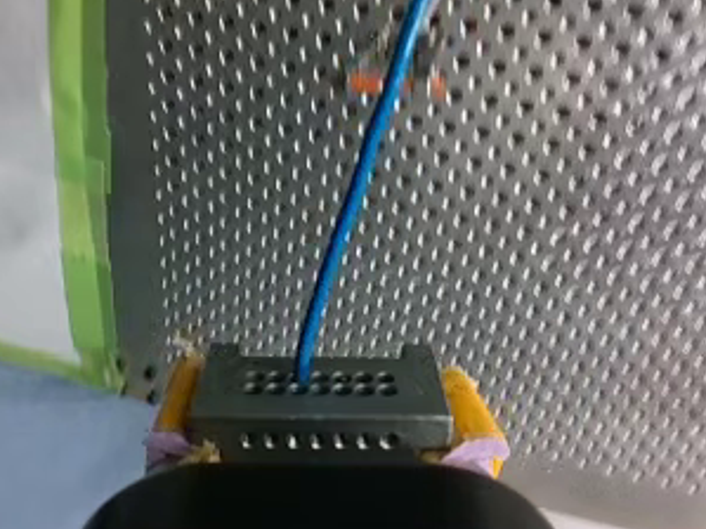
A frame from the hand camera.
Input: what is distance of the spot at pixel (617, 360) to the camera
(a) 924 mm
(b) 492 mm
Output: b
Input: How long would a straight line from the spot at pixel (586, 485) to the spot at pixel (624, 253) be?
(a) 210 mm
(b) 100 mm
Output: a
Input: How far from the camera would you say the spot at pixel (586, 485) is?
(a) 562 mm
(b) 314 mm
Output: a
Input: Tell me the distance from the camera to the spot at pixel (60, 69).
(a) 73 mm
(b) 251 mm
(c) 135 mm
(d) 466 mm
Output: d
